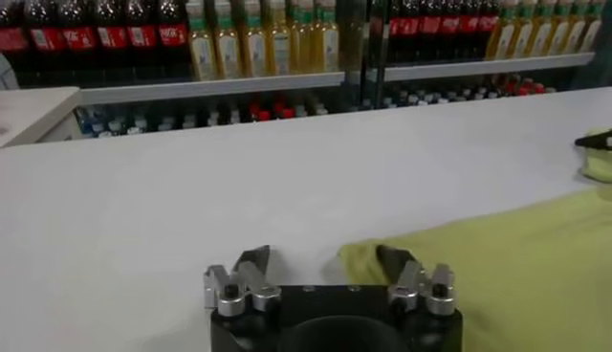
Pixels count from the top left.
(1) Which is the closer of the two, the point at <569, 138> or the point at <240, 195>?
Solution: the point at <240, 195>
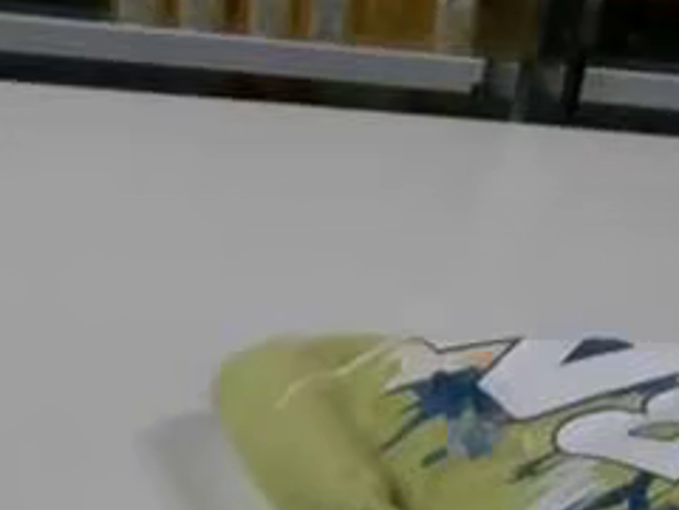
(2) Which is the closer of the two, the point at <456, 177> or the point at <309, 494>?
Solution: the point at <309, 494>
